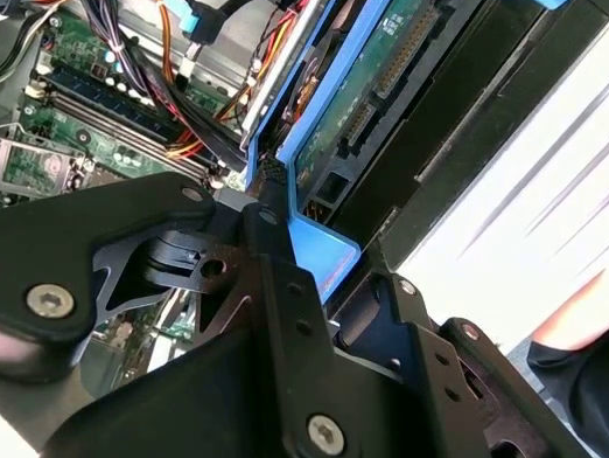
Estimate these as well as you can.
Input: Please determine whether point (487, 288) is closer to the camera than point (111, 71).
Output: No
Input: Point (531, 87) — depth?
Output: Its depth is about 20.2cm.
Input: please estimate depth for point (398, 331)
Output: About 10.7cm.
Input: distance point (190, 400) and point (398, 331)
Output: Looks like 5.7cm.
